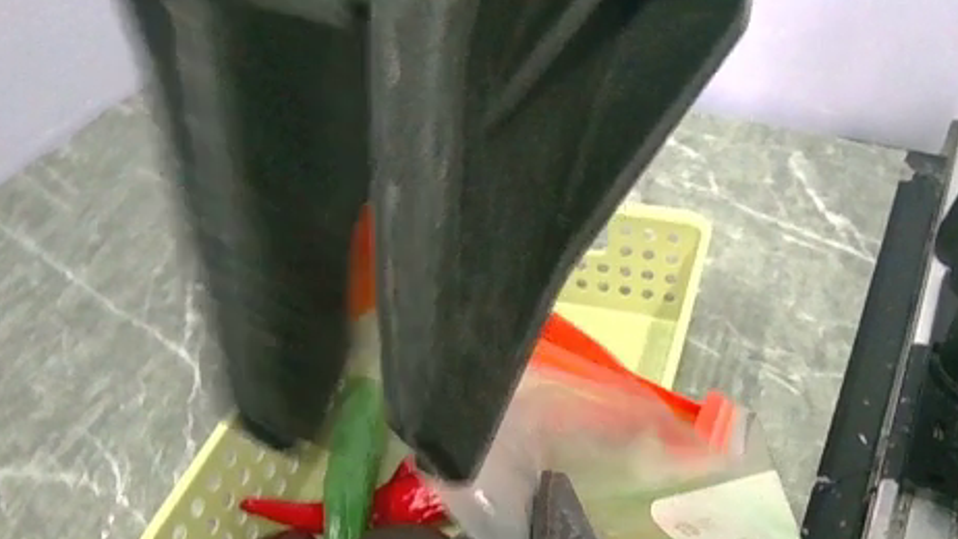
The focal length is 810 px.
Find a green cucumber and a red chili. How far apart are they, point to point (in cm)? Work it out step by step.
Green cucumber: pixel (359, 438), depth ≈ 44.0 cm
Red chili: pixel (305, 517), depth ≈ 41.5 cm
Difference across the image ≈ 4.5 cm
Depth difference = 44.0 − 41.5 = 2.5 cm
Total distance = √(difference across the image² + depth difference²) = √(4.5² + 2.5²) = 5.1 cm
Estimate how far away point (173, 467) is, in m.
0.483
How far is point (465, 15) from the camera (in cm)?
7.3
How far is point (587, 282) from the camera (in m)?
0.535
